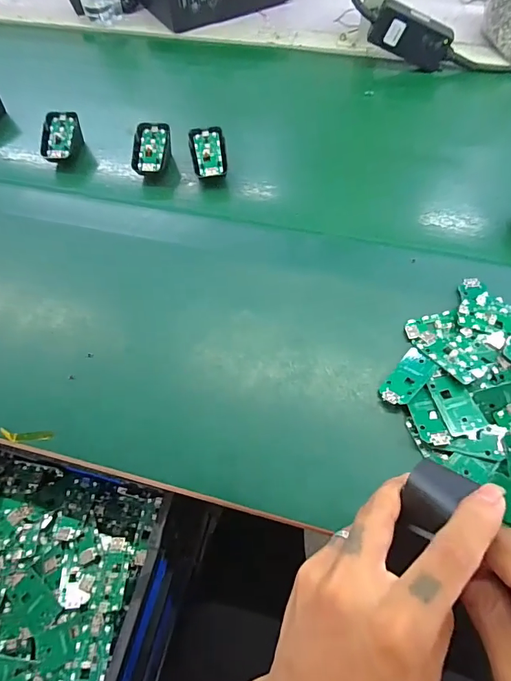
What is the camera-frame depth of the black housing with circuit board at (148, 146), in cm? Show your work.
Opposite edges: (150, 123), (150, 174)
Actual size across the view ≈ 6.7 cm
Apparent size = 174 - 123 = 51 px
Focal length ≈ 400 px
Depth = focal length × actual size / apparent size = 400 × 6.7 / 51 = 52.5 cm
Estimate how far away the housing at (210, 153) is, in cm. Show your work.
Opposite edges: (210, 127), (209, 178)
Actual size across the view ≈ 6.6 cm
Apparent size = √((210 - 209)² + (178 - 127)²) = 51 px
Depth = focal length × actual size / apparent size = 400 × 6.6 / 51 = 51.8 cm
